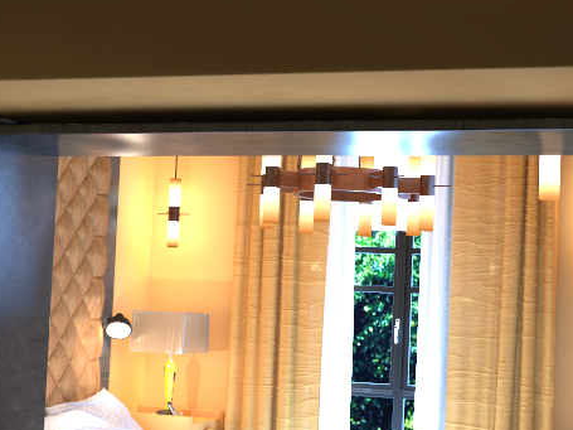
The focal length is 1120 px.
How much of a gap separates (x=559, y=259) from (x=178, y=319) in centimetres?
277

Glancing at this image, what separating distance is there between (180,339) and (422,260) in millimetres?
1848

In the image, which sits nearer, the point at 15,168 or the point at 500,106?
the point at 500,106

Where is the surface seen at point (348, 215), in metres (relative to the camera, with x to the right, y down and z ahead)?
(0.46, 0.00, 8.35)

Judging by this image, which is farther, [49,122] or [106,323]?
[106,323]

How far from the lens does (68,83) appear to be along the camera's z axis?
3.89 meters

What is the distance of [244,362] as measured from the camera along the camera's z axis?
8366 millimetres

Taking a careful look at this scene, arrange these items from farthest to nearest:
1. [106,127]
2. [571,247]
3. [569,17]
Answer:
1. [571,247]
2. [106,127]
3. [569,17]

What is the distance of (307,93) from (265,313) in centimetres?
461

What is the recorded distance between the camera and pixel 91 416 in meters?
7.19

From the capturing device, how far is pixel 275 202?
624 centimetres

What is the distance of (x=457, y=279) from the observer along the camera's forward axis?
26.2ft

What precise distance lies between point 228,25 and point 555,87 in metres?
1.07

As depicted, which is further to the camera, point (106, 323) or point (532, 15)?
point (106, 323)

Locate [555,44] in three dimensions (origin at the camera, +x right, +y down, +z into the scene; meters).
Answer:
(0.80, -0.50, 3.31)

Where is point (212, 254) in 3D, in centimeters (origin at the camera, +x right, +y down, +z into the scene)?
(-58, 31, 876)

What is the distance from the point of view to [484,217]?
314 inches

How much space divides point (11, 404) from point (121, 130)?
1294 millimetres

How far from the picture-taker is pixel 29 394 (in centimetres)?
486

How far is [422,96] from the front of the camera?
3824 millimetres

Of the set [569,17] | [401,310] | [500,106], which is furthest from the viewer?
[401,310]

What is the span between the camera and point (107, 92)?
13.2 feet

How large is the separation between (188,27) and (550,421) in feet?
16.2
